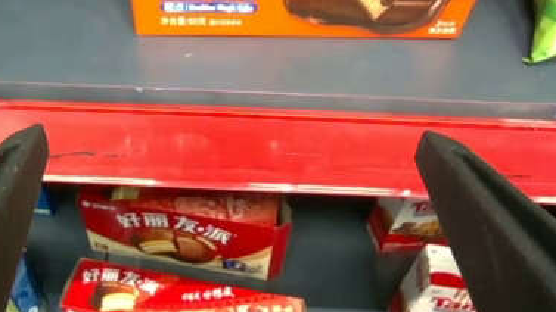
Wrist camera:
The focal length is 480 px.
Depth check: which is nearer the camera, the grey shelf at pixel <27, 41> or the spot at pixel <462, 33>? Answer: The grey shelf at pixel <27, 41>, I think.
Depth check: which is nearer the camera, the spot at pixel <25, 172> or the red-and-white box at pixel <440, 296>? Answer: The spot at pixel <25, 172>, I think.
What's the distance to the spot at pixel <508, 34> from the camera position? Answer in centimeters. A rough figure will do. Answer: 29 centimeters from the camera.
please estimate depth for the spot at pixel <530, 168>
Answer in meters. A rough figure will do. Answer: 0.26 meters from the camera.
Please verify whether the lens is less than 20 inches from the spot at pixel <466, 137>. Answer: yes
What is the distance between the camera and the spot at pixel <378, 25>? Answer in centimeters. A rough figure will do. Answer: The spot at pixel <378, 25> sits about 27 centimeters away.
